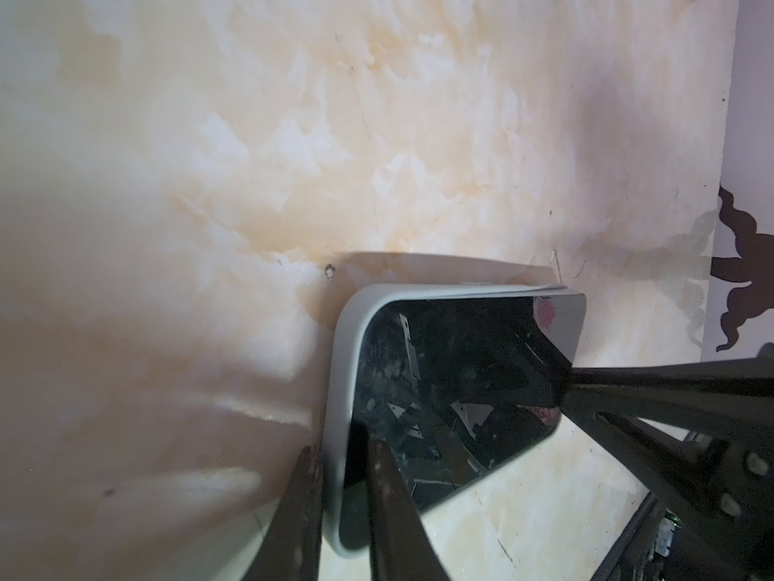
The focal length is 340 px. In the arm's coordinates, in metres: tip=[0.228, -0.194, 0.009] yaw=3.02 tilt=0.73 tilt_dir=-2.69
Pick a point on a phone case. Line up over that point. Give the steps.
Phone case: pixel (337, 403)
Spot straight below the gripper: (339, 469)
Error right in the image ~ 0.000 m
Error up in the image ~ 0.017 m
Image right, in the arm's axes = (cos(yaw), sin(yaw)) = (cos(3.02), sin(3.02)) = (-0.993, 0.121)
Image up, in the arm's axes = (-sin(yaw), cos(yaw)) = (-0.121, -0.993)
Move = error right * image right + error up * image up = 0.000 * (-0.993, 0.121) + 0.017 * (-0.121, -0.993) = (-0.002, -0.017) m
Goal = tip + move = (0.228, -0.194) + (-0.002, -0.017) = (0.226, -0.211) m
Length of the move = sqrt((-0.002)**2 + (-0.017)**2) = 0.017 m
Lined up before moving (within 0.02 m)? 0.017 < 0.02, so yes
